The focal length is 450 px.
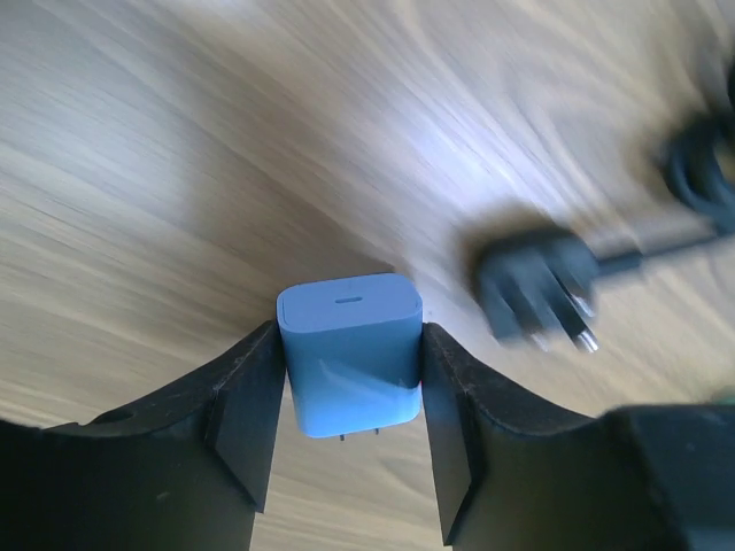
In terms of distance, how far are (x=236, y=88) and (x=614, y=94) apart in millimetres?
112

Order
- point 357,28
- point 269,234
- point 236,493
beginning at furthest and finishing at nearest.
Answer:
point 269,234 > point 357,28 > point 236,493

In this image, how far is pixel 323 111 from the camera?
122 millimetres

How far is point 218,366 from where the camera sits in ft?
0.338

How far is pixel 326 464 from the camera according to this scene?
18.5cm

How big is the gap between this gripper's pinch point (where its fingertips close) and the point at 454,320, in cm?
3.9

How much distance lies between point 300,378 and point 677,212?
0.479 feet

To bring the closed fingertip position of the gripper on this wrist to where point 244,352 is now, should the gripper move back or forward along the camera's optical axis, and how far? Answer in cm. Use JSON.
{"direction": "back", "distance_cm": 3.8}

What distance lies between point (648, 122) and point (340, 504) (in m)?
0.191

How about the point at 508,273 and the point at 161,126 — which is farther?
the point at 508,273

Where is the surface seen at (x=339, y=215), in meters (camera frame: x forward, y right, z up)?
(0.137, -0.010, 0.020)

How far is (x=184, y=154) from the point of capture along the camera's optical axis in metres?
0.120

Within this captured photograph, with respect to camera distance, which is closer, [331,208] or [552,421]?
[552,421]

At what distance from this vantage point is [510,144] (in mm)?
137

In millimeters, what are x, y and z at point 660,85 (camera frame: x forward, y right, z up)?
(138, 90, 61)

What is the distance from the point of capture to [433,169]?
0.136 meters

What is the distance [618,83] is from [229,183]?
120mm

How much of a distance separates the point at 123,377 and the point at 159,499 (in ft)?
0.331

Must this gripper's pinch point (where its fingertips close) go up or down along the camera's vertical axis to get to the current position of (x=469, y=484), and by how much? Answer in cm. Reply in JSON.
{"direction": "down", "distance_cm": 2.0}

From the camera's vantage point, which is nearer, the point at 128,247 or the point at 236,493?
the point at 236,493

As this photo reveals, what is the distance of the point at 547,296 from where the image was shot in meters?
0.147

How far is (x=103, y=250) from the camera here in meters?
0.127

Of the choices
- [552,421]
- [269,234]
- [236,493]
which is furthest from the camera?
[269,234]

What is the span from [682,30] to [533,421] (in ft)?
0.437

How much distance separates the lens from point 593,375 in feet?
0.637

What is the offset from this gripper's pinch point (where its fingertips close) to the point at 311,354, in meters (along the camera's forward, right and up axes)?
(-0.022, -0.011, -0.004)

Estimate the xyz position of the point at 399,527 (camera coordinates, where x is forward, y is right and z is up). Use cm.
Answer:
(21.6, 1.4, -11.9)
